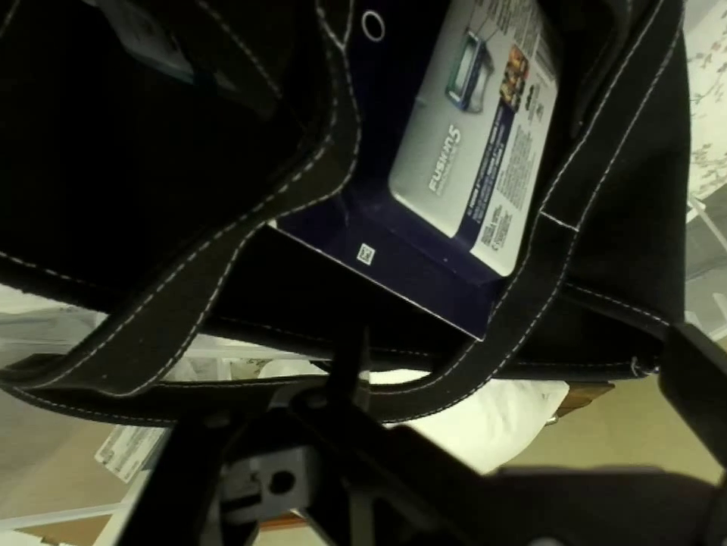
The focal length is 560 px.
the depth at the surface at (291, 464)? Answer in a sentence.
Answer:
The distance from the camera to the surface at (291, 464) comes out to 11.5 cm.
From the camera, how far is the surface at (563, 422)? Answer in a sentence.
Answer:
Looking through the camera, the surface at (563, 422) is about 197.1 cm away.
How far into the scene is the surface at (538, 385), counting from the camera? Answer in a sentence.
Answer:
Relative to the camera, the surface at (538, 385) sits at a depth of 104.3 cm.
